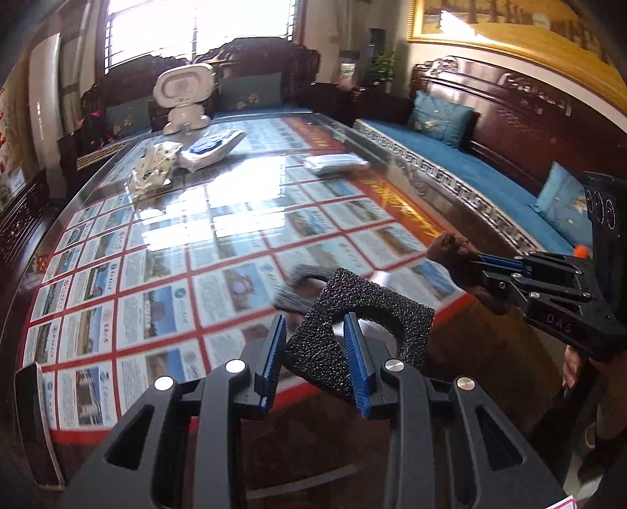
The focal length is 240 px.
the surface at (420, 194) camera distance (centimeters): 46
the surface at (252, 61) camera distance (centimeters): 146
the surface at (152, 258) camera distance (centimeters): 27
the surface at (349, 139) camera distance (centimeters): 72
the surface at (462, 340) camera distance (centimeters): 22
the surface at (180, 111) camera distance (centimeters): 74
